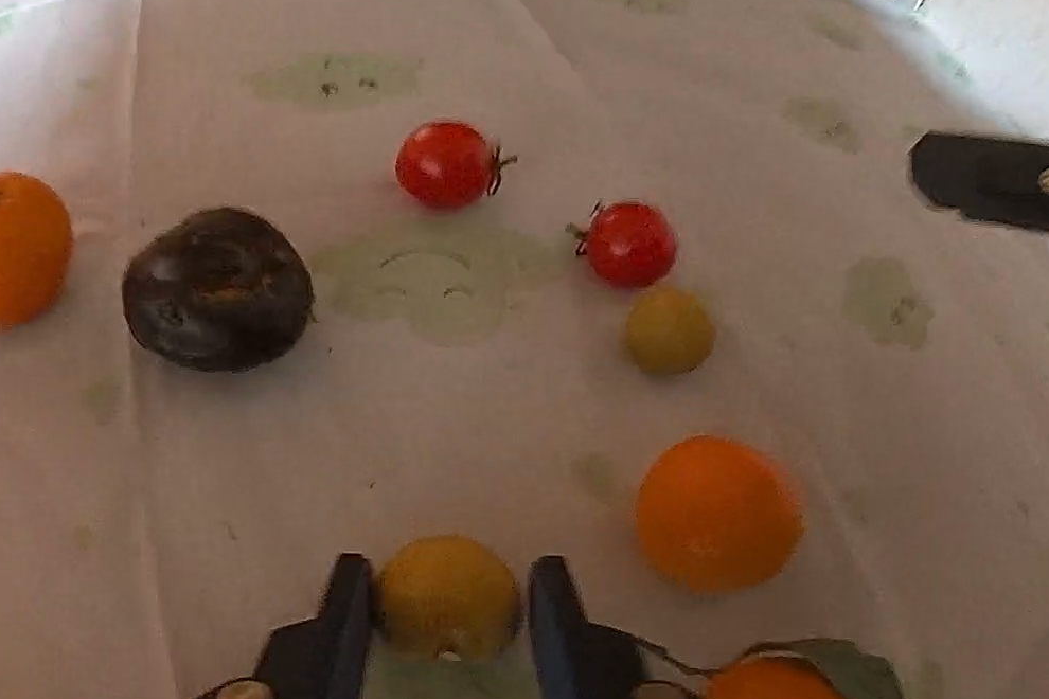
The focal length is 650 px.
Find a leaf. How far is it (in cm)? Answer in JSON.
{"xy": [870, 684], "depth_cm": 9.5}
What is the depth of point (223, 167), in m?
0.180
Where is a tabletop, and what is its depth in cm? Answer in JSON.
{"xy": [27, 513], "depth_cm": 12.1}
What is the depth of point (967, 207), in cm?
10.7
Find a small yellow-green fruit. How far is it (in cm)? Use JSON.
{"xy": [670, 332], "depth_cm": 15.8}
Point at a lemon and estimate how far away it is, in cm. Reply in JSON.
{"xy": [447, 596], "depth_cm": 10.4}
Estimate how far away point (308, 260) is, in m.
0.168
